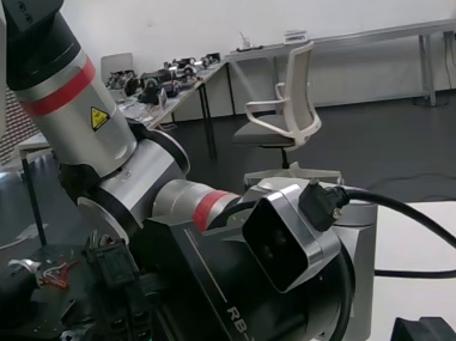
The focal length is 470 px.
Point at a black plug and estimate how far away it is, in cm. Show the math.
Pixel: (320, 206)
Opposite edges: (305, 187), (339, 217)
Size in pixels = sqrt((339 - 305)^2 + (217 - 187)^2) = 45 px
Real size ≈ 2.1 cm
Distance = focal length * real size / size in pixels = 470 * 2.1 / 45 = 21.9 cm
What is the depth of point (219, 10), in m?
5.063
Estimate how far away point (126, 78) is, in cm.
375.5
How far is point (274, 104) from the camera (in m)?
2.841
